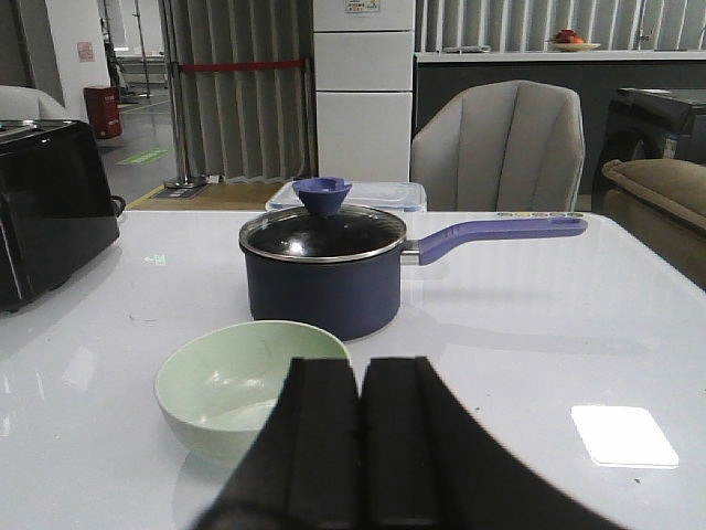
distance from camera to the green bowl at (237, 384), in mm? Roughly 464 mm
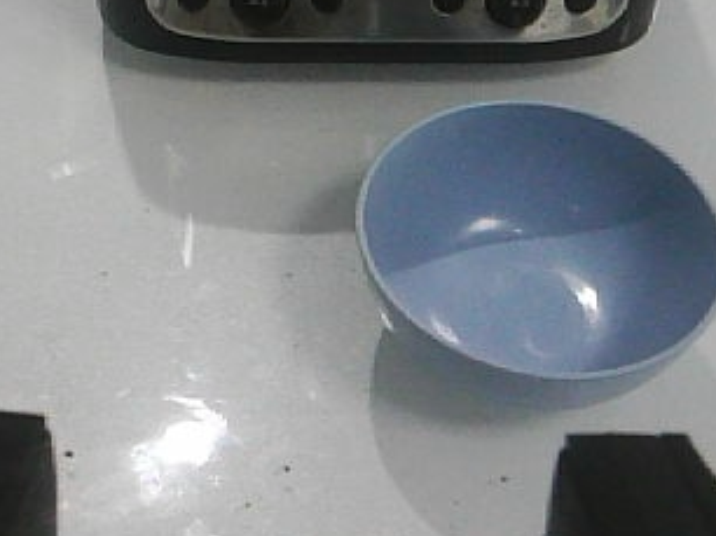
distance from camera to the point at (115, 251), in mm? Roughly 471 mm
